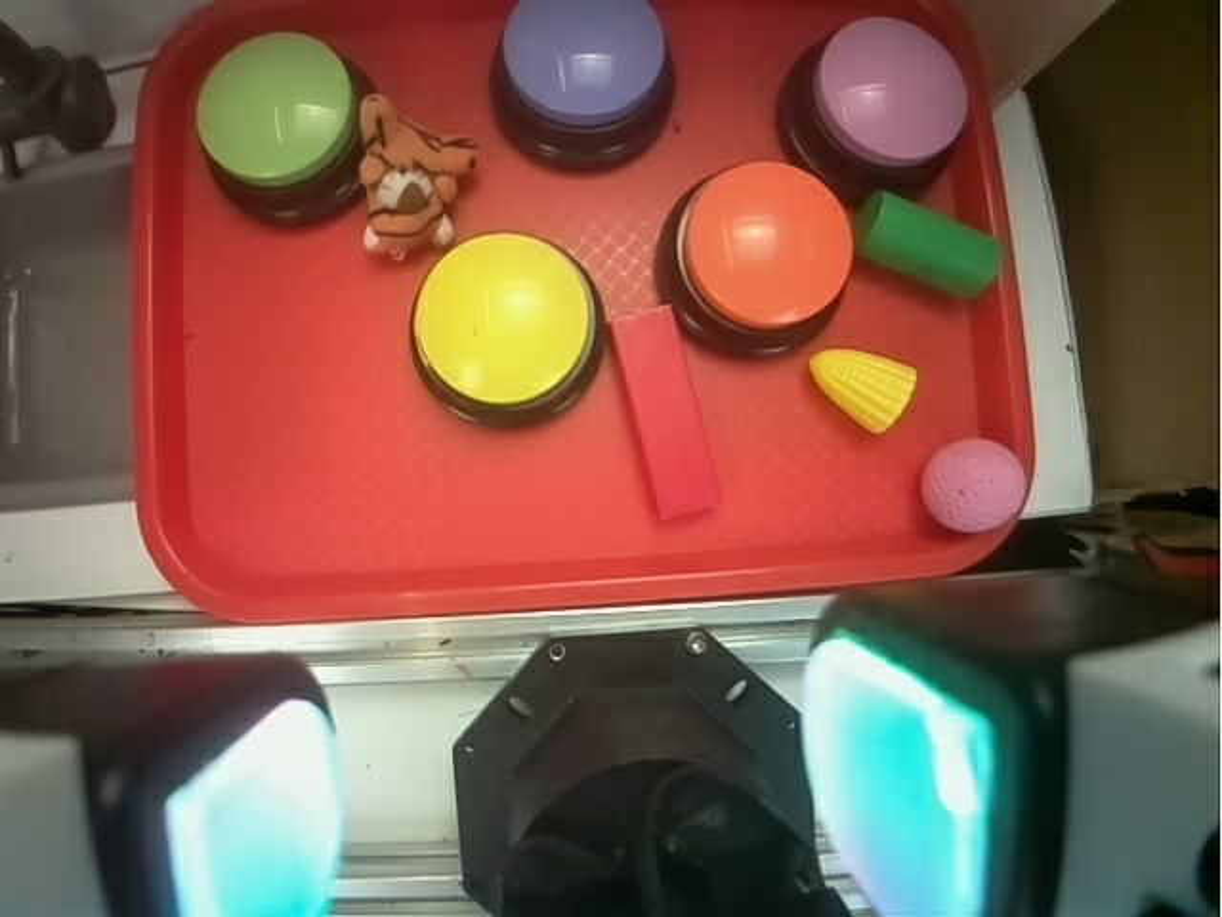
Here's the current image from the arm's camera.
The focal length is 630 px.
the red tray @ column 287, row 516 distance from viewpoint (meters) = 0.290
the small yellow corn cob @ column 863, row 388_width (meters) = 0.028
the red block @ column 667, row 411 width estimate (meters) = 0.029
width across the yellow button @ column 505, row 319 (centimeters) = 8.1
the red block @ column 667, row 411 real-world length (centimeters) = 9.2
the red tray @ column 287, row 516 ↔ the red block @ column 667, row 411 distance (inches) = 7.2
